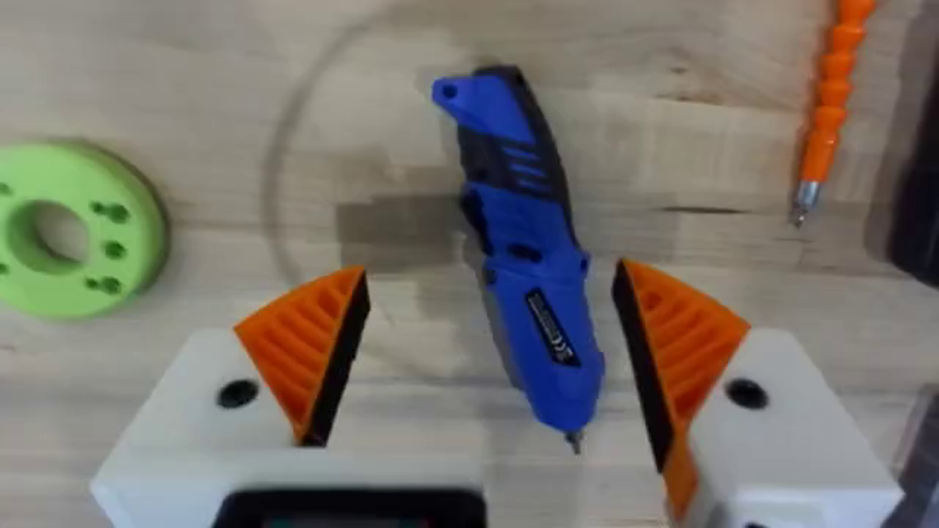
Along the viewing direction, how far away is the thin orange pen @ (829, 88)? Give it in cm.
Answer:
28.6 cm
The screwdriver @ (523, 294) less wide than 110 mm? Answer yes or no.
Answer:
Yes
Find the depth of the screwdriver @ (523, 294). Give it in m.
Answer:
0.270 m
